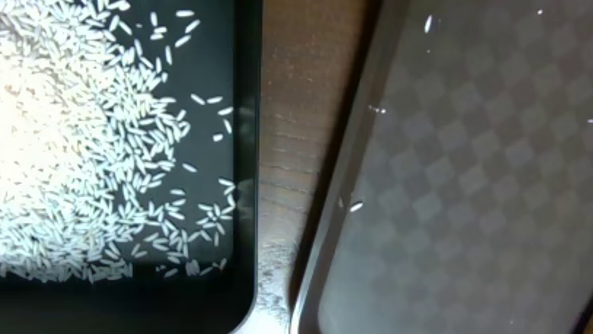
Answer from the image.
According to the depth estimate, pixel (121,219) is 21.0 centimeters from the camera.
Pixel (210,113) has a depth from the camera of 20.3 centimeters.
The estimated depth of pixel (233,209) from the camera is 21.4 centimeters.
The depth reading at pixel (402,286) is 23.4 centimeters.
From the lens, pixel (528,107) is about 21.8 centimeters away.
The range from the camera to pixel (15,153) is 19.8 centimeters.
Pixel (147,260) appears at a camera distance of 21.5 centimeters.
